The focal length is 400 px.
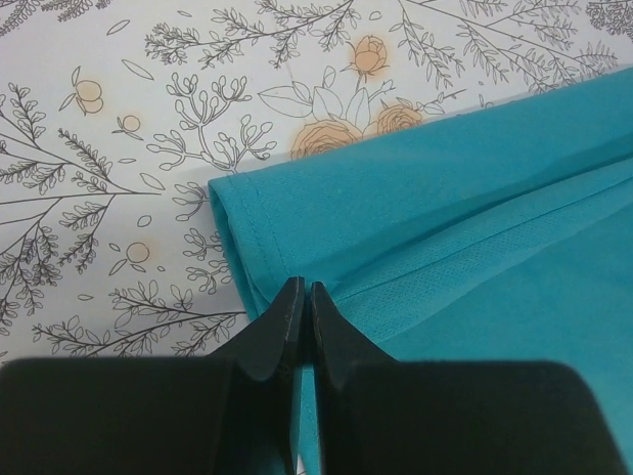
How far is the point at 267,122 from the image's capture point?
18.4 centimetres

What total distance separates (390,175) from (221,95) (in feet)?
0.278

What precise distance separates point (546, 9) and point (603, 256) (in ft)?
0.477

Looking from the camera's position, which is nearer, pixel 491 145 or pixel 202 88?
pixel 202 88

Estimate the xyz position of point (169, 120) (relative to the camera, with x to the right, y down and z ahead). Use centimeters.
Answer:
(-6.4, -5.1, 17.2)

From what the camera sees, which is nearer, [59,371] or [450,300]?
[59,371]

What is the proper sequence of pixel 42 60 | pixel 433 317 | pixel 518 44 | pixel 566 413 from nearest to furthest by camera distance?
pixel 566 413, pixel 42 60, pixel 433 317, pixel 518 44

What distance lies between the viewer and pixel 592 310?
233mm

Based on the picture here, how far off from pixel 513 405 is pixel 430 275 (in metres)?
0.154

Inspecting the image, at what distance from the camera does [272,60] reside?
18.4 cm

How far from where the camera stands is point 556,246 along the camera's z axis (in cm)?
22.5

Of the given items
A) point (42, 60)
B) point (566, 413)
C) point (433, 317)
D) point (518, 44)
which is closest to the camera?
point (566, 413)

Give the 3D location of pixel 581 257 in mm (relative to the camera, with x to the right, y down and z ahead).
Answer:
(152, 11, 231)

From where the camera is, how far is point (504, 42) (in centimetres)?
22.1

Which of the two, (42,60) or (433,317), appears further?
(433,317)

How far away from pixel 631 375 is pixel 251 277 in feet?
0.782

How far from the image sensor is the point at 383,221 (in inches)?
7.24

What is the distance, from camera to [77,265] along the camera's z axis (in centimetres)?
16.3

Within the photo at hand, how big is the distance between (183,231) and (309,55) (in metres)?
0.101

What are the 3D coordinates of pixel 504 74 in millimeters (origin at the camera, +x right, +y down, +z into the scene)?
(104, -90, 221)

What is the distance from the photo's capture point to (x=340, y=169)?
18.3 cm

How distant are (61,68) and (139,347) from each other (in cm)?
12.0

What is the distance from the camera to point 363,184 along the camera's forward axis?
184 millimetres
